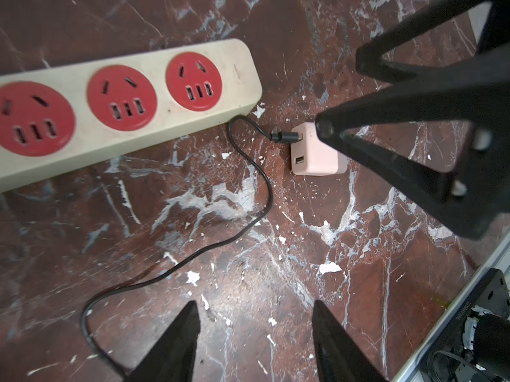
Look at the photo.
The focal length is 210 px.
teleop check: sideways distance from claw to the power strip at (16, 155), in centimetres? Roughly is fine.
That's 12 cm to the left.
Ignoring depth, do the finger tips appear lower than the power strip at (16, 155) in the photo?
Yes.
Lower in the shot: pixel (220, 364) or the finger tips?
Pixel (220, 364) is lower in the shot.
